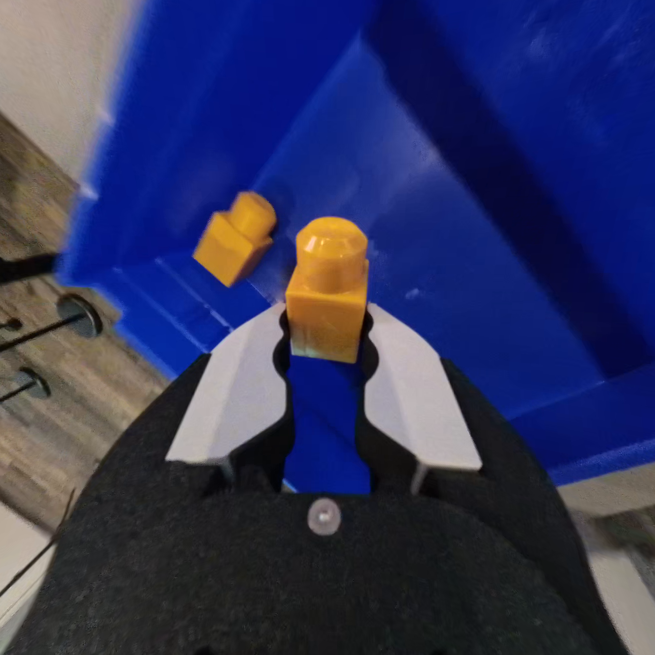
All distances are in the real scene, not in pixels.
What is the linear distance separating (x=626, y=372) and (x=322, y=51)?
0.874 ft

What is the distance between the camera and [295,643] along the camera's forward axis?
0.037 meters

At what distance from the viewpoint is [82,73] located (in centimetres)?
18.8

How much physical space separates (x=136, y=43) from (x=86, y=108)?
0.589 feet

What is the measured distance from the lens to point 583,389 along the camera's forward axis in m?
0.197

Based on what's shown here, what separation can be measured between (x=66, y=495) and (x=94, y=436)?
1.252 m

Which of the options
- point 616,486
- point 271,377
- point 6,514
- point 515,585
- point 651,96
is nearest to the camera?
point 515,585

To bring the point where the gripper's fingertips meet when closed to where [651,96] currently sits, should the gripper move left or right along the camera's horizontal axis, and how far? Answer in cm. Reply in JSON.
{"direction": "right", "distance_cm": 15.3}

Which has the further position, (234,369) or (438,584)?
(234,369)

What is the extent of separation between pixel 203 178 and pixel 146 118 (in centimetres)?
4.9

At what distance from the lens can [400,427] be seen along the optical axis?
0.230 feet

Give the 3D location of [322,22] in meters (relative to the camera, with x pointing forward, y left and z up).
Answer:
(0.119, 0.002, 0.133)

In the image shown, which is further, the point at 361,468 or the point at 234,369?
the point at 361,468

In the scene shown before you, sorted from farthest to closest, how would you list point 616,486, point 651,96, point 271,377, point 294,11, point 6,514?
point 6,514
point 616,486
point 651,96
point 294,11
point 271,377

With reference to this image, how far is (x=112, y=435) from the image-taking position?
1.871 m

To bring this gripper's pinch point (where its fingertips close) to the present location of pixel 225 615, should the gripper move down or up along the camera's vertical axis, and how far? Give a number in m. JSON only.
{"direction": "down", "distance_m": 0.050}

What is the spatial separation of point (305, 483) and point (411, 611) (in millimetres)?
143

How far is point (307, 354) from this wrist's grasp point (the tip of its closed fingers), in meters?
0.028

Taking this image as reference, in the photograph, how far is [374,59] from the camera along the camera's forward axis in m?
0.146

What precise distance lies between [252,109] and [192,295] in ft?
0.361

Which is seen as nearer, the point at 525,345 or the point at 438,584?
the point at 438,584

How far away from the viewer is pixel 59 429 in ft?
6.657

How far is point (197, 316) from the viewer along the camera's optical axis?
17.5 cm

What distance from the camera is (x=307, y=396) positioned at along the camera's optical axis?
8.07 inches

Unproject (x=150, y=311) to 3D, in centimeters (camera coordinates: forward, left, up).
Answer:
(15.6, 10.0, 0.9)

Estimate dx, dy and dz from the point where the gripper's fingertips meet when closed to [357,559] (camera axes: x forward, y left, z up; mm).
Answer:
(-99, -5, -47)

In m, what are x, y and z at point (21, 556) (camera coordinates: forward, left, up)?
(2.673, 2.975, -2.228)
